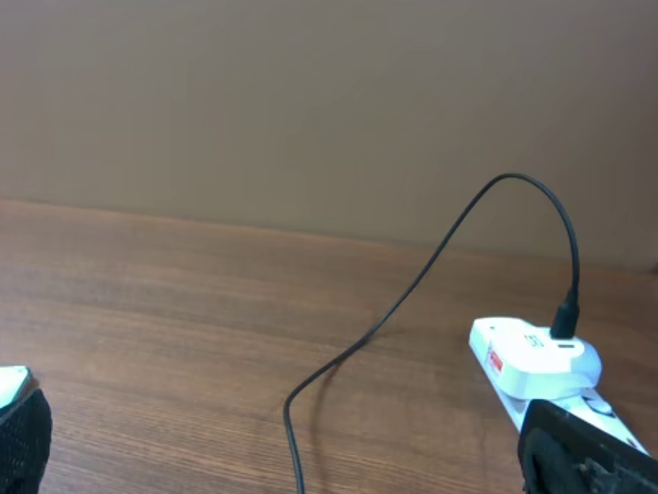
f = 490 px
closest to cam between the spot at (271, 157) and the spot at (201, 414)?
The spot at (201, 414)
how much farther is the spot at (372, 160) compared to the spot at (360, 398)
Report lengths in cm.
23.1 cm
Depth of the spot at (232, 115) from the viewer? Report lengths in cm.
59.8 cm
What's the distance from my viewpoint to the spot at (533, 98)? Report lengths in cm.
55.0 cm
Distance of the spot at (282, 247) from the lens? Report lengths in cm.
60.0 cm
